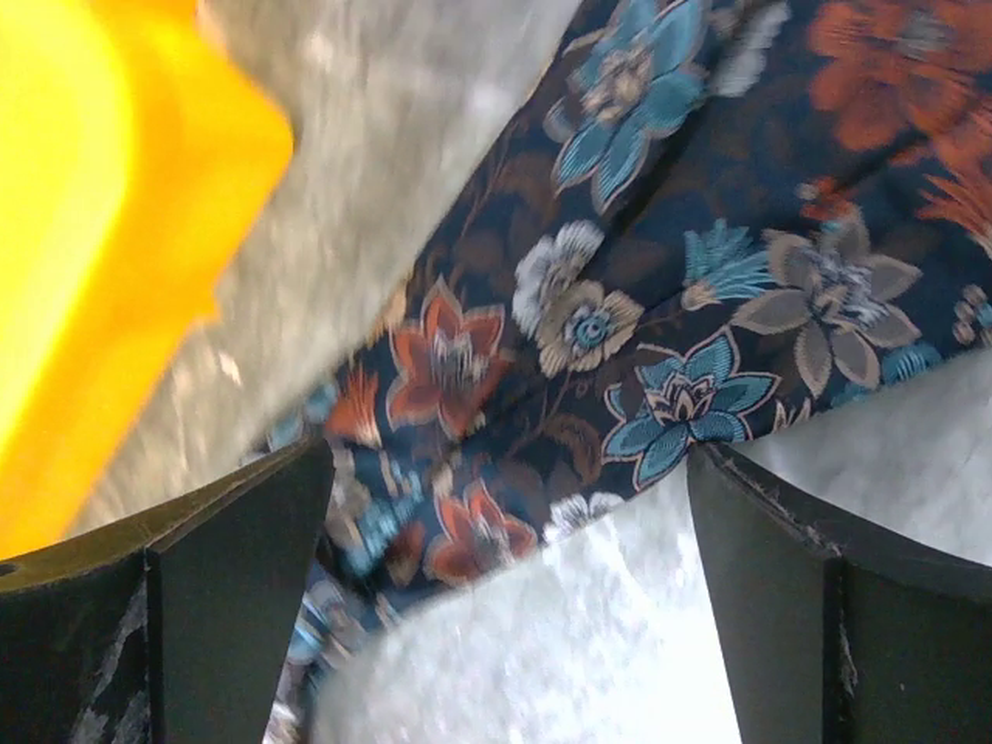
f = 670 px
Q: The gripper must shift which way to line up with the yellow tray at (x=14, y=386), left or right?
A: left
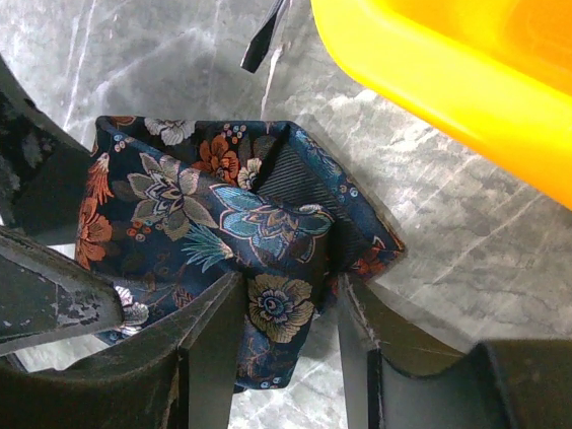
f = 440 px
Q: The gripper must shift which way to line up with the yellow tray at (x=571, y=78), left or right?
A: right
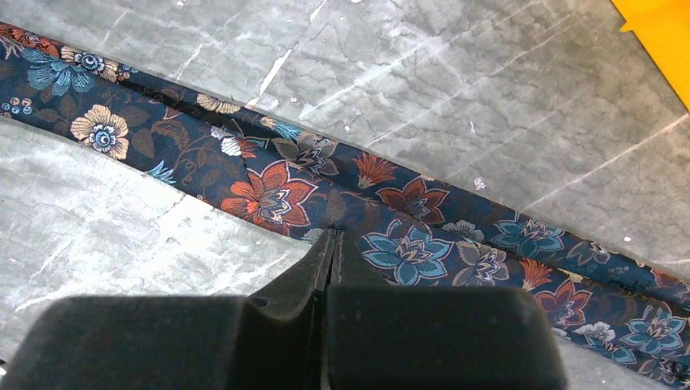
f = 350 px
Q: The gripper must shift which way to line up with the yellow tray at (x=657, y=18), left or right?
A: right
